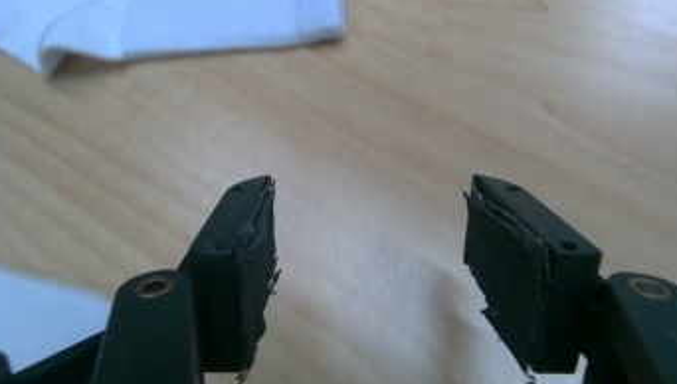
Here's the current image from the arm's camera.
Of pixel (x=4, y=147) and pixel (x=46, y=250), the one sitting further away is pixel (x=4, y=147).
Of pixel (x=250, y=236) and pixel (x=240, y=16), the one sitting further away is pixel (x=240, y=16).
Of pixel (x=563, y=60) and pixel (x=442, y=260), the one sitting further away is pixel (x=563, y=60).
In camera coordinates, pixel (x=335, y=101) has a depth of 17 centimetres.
The straight-line distance between pixel (x=335, y=101) and pixel (x=250, y=236) is 11 centimetres.
The distance separating pixel (x=563, y=60) and pixel (x=46, y=250) is roughly 21 centimetres.
